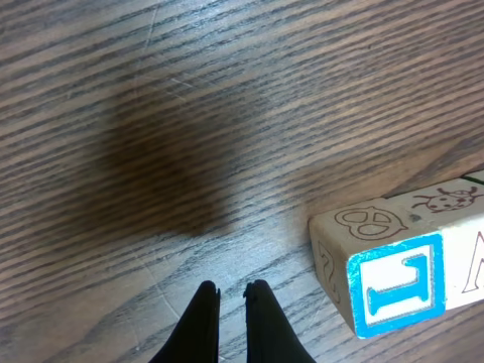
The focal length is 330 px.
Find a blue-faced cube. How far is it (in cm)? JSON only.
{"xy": [376, 243], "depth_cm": 9.4}
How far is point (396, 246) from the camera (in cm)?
9.2
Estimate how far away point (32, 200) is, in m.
0.105
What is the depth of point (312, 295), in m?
0.130
